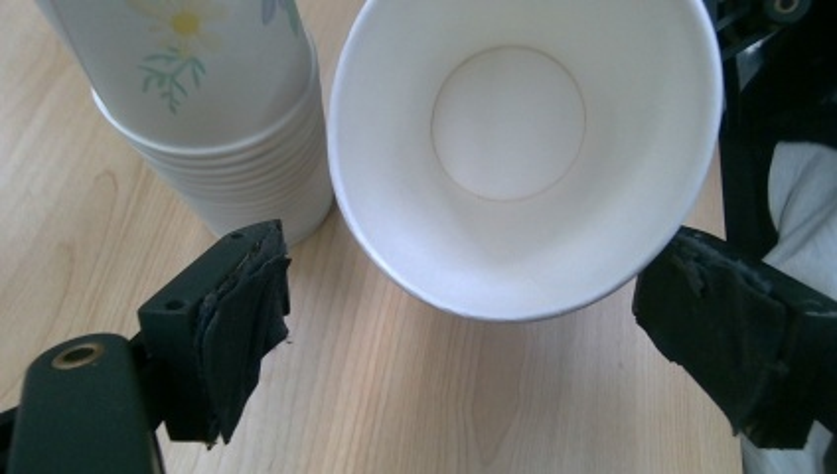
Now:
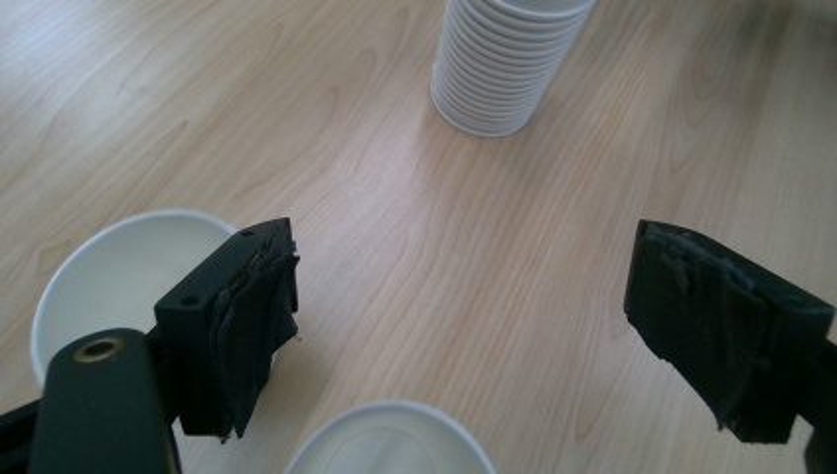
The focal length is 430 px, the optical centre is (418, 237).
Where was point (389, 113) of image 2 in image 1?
[148, 257]
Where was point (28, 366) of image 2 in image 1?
out of view
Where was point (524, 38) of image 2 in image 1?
[230, 172]
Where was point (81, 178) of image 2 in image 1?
out of view
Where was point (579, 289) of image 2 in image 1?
[432, 416]
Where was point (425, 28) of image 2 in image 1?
hidden
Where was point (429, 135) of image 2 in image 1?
hidden
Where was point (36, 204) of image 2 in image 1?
out of view
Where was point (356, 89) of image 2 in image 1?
[97, 237]
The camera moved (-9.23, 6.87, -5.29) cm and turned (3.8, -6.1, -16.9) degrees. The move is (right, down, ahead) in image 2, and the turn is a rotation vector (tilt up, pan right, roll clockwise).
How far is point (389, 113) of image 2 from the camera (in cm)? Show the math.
In image 1: (148, 257)
Lens distortion: small
Corrected for the turn = (148, 257) rotated by (-3.8, 6.1, 16.9) degrees = (209, 215)
Disparity in x = 209 - 389 = -180 px
Pixels from centre = 209 - 418 = -209 px
Depth = (focal length * move right - pixels from centre * move ahead) / disparity = (430 * (-9.23) - (-209) * (-5.29)) / (-180) = (-3968.9 - 1105.61) / (-180) = -5074.51 / (-180) = 28.2 cm
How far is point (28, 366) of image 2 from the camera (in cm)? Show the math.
In image 1: out of view, so can't triangulate
Estimated depth ≈ 20.0 cm
